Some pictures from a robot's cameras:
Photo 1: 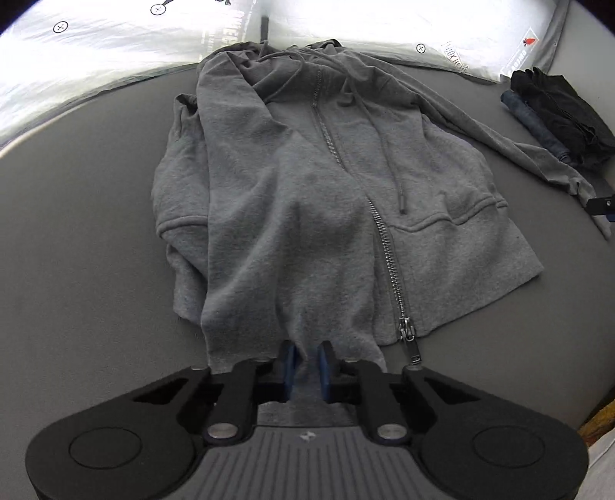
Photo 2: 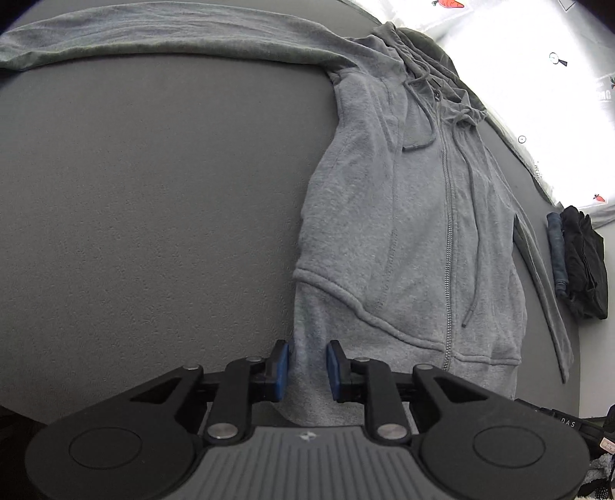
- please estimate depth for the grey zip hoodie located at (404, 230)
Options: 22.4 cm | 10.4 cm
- 22.4 cm
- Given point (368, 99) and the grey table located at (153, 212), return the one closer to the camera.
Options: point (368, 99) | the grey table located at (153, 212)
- the grey table located at (153, 212)
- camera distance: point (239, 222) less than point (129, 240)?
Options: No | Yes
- No
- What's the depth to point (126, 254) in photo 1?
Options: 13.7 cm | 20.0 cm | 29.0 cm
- 20.0 cm
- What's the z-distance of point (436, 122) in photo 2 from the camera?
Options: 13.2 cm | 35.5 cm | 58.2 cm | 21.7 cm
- 35.5 cm
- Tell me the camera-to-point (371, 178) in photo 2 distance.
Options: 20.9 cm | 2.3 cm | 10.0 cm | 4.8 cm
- 20.9 cm
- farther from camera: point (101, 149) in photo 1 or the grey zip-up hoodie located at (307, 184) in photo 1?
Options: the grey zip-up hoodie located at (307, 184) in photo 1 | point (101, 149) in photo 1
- point (101, 149) in photo 1
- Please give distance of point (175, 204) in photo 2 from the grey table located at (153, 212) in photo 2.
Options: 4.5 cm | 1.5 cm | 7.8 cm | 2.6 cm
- 1.5 cm
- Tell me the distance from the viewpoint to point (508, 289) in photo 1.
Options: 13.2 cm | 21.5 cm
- 21.5 cm
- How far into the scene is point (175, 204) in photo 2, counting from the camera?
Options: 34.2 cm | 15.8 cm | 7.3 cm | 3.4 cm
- 15.8 cm
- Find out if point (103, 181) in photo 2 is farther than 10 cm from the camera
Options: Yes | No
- Yes
